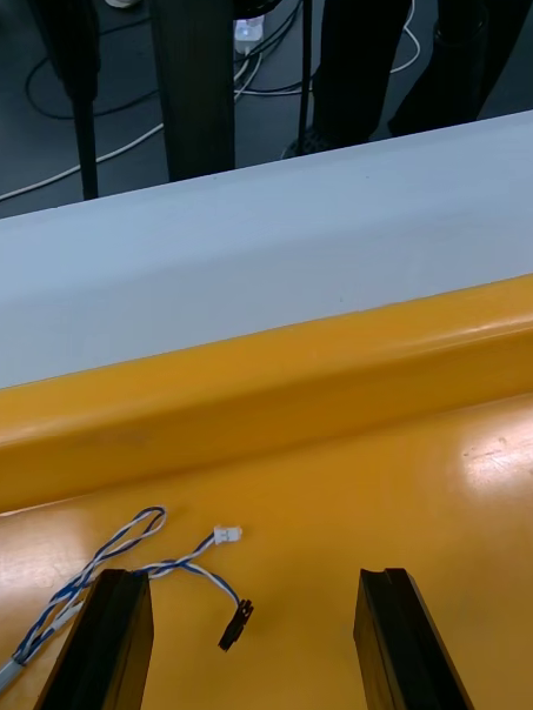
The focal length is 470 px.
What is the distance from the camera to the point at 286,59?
132.5 centimetres

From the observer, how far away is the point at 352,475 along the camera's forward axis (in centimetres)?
16.6

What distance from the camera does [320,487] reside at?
165 millimetres

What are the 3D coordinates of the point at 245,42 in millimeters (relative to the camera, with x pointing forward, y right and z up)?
(1351, -62, 915)

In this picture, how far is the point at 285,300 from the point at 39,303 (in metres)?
0.106

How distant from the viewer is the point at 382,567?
155 mm

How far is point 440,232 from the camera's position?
208mm

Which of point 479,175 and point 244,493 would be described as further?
point 479,175

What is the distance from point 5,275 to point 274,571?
16.8 cm

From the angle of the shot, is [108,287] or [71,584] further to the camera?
[108,287]

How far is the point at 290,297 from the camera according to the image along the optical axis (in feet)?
0.648

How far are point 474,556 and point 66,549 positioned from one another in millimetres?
139

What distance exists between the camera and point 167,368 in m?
0.113

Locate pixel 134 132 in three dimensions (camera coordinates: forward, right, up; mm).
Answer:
(1214, -348, 589)

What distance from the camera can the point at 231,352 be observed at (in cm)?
11.5

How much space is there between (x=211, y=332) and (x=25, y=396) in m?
0.091

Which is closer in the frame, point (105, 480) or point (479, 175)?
point (105, 480)
